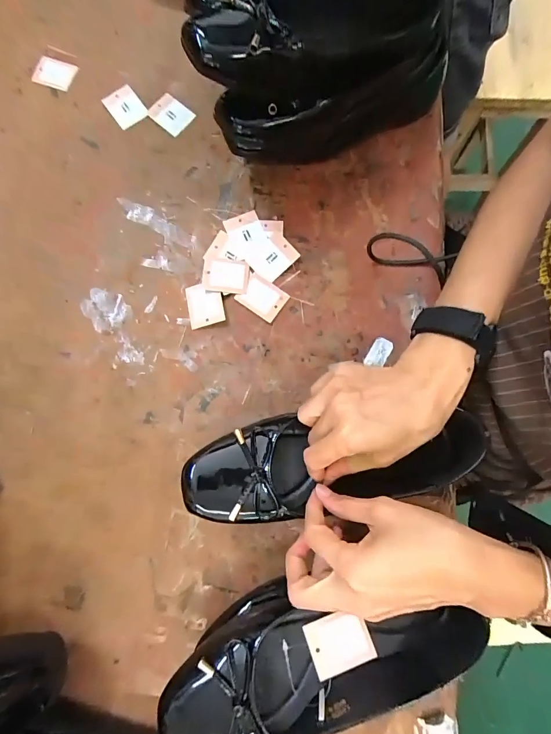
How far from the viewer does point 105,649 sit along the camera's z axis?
0.338 metres

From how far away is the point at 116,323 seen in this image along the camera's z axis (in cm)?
40.3

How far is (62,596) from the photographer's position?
13.60 inches

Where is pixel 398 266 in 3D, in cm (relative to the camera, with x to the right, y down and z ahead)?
(13.8, -11.3, 40.5)

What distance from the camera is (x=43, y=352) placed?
15.53 inches

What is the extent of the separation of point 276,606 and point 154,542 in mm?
132

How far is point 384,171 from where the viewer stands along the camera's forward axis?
1.431ft

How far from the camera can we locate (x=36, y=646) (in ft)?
0.958

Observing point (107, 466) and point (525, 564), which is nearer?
point (525, 564)

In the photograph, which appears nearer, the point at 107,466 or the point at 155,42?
the point at 107,466

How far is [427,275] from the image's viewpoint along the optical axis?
0.396m

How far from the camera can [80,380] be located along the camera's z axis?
1.270 feet

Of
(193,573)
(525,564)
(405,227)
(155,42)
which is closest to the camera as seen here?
(525,564)

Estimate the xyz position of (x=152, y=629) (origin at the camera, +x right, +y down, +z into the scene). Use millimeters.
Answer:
(-116, 248, 341)

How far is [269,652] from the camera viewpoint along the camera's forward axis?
29.1 centimetres

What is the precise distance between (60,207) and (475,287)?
0.464 meters

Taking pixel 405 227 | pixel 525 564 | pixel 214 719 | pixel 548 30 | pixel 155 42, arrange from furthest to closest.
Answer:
pixel 548 30, pixel 155 42, pixel 405 227, pixel 214 719, pixel 525 564

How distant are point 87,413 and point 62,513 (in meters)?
0.101

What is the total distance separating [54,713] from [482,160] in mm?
1467

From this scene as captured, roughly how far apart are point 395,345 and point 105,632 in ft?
1.322

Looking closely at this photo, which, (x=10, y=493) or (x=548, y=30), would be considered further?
(x=548, y=30)

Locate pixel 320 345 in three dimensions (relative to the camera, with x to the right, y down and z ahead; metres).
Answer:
(0.049, -0.024, 0.395)

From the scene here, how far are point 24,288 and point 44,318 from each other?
0.152 feet
